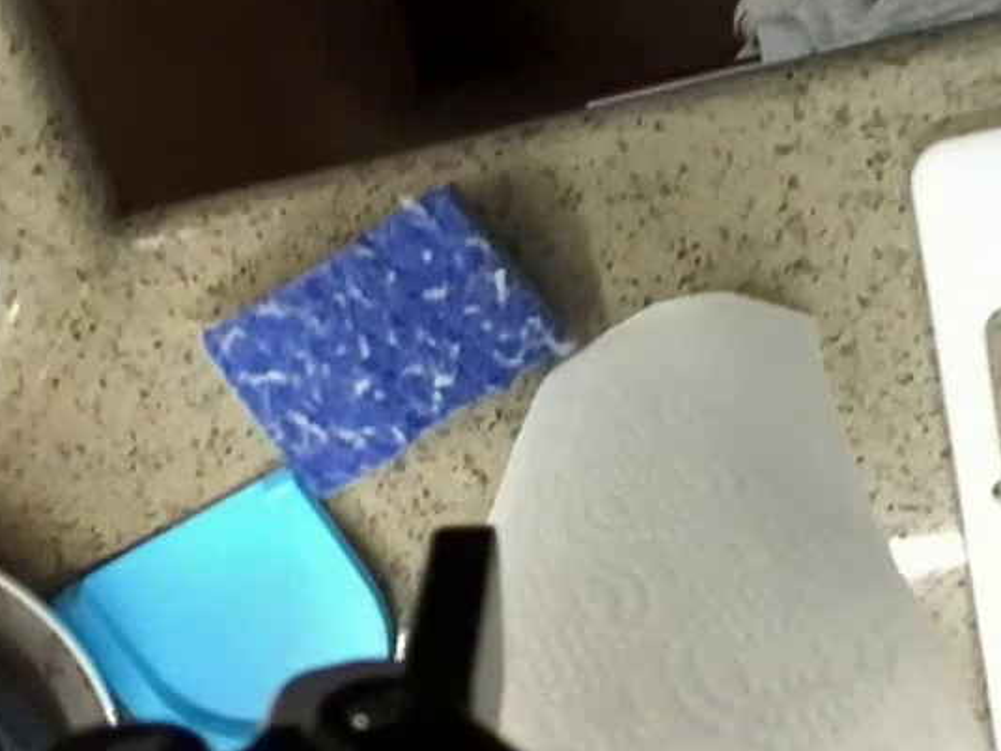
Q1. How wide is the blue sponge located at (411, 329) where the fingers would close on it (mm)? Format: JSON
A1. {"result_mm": 64}

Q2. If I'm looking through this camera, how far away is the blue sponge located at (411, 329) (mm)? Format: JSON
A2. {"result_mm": 443}

